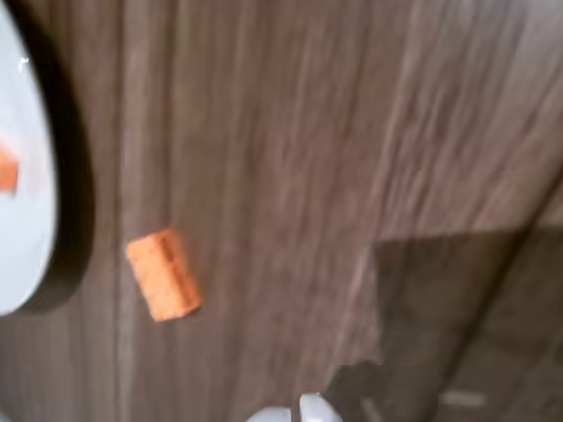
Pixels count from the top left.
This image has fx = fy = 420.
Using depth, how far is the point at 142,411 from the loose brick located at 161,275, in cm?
10 cm
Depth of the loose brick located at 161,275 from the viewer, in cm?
16 cm
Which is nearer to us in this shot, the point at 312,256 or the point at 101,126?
The point at 312,256
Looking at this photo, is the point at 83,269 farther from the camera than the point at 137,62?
Yes
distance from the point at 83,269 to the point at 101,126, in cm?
8 cm
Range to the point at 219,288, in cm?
16 cm
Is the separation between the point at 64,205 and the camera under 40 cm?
Yes
